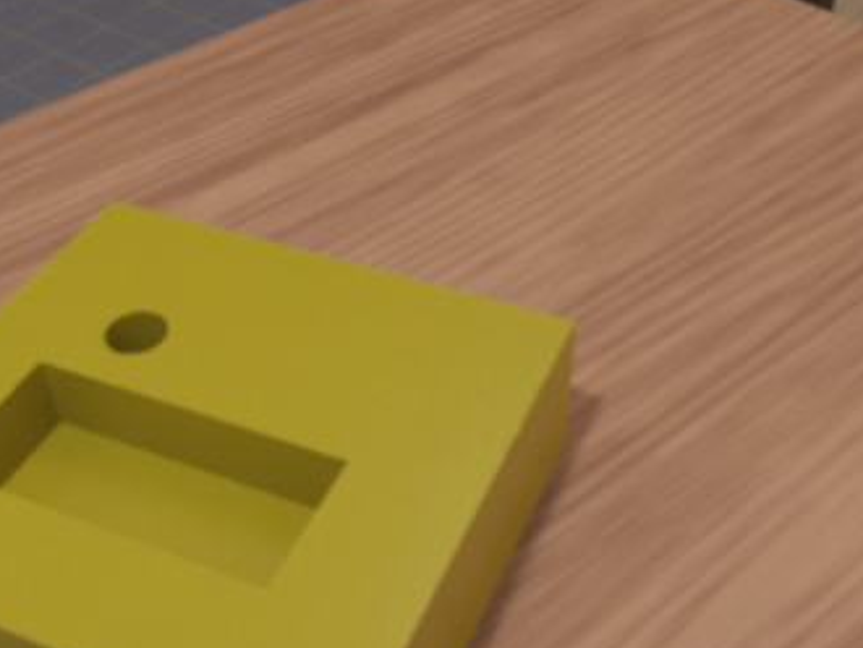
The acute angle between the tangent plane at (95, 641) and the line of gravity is 90 deg.
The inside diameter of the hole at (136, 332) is 0.016m.
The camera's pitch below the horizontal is 42 deg.
